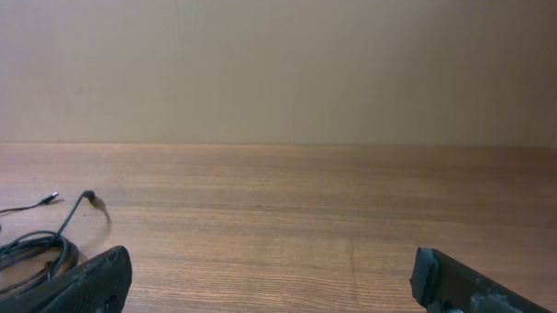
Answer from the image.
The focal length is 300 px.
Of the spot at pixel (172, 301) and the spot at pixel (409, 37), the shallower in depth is the spot at pixel (172, 301).
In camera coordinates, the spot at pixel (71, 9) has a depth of 0.540 m.
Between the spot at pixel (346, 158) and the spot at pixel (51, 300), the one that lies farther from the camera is the spot at pixel (346, 158).
